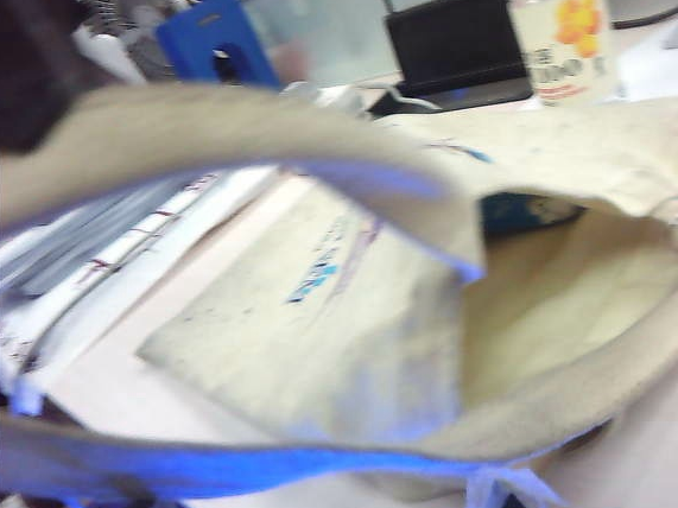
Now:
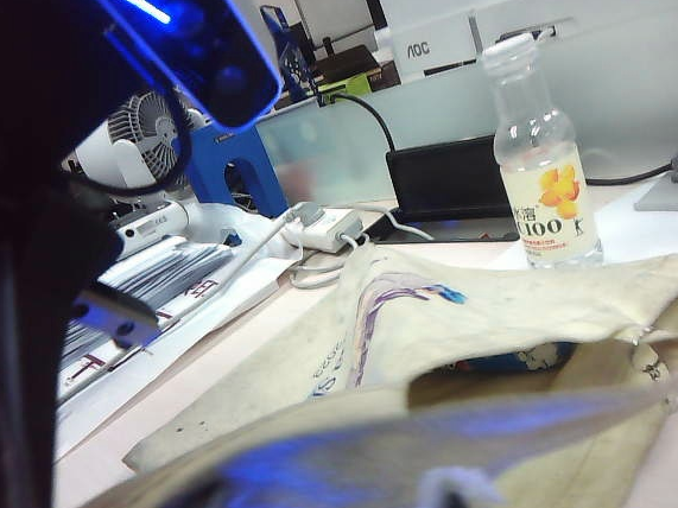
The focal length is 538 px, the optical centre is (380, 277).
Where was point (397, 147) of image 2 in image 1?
[396, 9]
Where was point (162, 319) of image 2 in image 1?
[162, 217]
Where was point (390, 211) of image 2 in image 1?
[392, 86]
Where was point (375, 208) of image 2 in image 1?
[377, 84]
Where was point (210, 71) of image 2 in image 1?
moved
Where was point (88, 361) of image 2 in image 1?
[94, 265]
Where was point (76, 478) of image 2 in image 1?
[94, 374]
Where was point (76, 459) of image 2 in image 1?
[93, 357]
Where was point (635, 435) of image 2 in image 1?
[662, 278]
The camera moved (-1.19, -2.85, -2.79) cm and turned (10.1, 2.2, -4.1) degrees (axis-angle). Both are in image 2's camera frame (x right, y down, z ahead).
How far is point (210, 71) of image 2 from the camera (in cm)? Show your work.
In image 1: it moved, so can't triangulate
Estimated depth ≈ 13.1 cm
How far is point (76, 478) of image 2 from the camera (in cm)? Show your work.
In image 1: (94, 374)
Lens distortion: small
With the camera's turn undone = (94, 374) rotated by (-10.1, -2.2, 4.1) degrees = (43, 456)
Disparity in x = 43 − 76 = -33 px
Pixels from centre = 43 − 380 = -337 px
Depth = (focal length × move right − pixels from centre × move ahead) / disparity = (538 × (-1.19) − (-337) × (-2.79)) / (-33) = (-640.22 − 940.23) / (-33) = -1580.45 / (-33) = 47.9 cm
